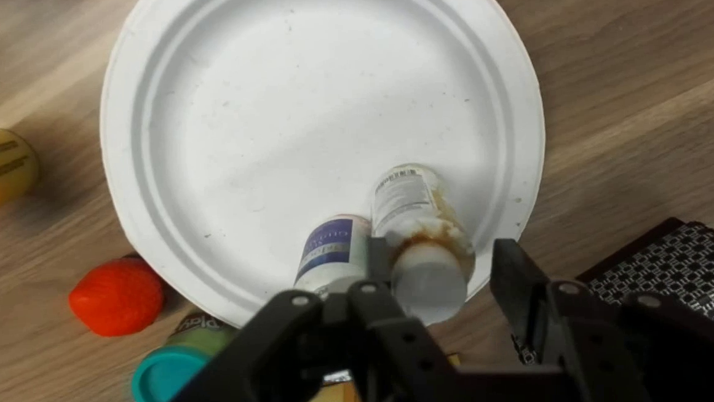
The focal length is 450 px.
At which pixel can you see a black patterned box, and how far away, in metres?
(687, 273), 0.212 metres

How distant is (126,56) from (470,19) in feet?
0.51

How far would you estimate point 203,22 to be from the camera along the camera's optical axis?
0.20m

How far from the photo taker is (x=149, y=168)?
230mm

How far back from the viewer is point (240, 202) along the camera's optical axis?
0.25m

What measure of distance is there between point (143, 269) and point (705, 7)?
311mm

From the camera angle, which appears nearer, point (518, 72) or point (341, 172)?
point (518, 72)

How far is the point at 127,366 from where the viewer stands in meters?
0.30

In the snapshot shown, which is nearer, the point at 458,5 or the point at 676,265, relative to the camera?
the point at 458,5

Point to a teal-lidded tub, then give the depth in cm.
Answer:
[173, 372], 23.5 cm

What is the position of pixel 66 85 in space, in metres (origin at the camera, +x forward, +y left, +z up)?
(0.233, 0.149, 0.059)

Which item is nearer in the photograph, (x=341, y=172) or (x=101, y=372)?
(x=341, y=172)

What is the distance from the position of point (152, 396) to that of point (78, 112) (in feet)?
0.51

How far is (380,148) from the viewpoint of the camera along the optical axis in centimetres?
23.7

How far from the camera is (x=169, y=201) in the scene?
9.48 inches

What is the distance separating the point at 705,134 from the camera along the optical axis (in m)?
0.23

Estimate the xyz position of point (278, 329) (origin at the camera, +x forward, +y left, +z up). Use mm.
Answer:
(106, 18, -30)

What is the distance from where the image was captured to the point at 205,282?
25.1cm

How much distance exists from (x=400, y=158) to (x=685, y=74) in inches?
5.73
